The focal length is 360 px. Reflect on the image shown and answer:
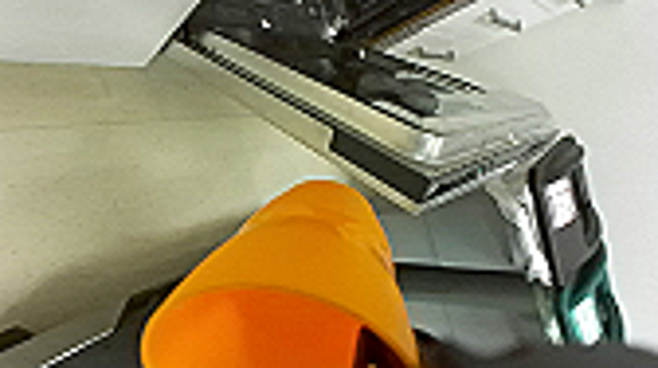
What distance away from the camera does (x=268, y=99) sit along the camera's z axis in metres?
0.534

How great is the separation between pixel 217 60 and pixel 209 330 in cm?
58.7

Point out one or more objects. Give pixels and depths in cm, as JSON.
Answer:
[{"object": "pale floor", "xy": [107, 166], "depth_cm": 80.3}, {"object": "orange bowl", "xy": [295, 283], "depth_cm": 11.5}]

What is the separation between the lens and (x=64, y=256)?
72.2 centimetres

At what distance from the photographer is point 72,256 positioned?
0.731m

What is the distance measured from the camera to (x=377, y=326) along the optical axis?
10.8 cm

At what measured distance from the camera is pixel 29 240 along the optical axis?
0.692 m

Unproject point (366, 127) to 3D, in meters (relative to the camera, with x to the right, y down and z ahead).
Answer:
(0.047, -0.071, 0.445)

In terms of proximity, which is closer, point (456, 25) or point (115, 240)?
point (115, 240)

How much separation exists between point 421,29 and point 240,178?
2.224 ft

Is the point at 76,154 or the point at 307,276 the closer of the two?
the point at 307,276

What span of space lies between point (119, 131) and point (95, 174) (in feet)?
0.379

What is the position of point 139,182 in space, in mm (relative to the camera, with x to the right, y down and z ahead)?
(-449, -5, 840)

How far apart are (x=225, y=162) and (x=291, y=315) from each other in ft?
3.023

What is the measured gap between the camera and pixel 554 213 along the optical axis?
81.3 cm

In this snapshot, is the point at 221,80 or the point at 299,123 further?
the point at 221,80

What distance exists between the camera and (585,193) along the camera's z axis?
1155mm

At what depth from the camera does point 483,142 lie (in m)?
0.526
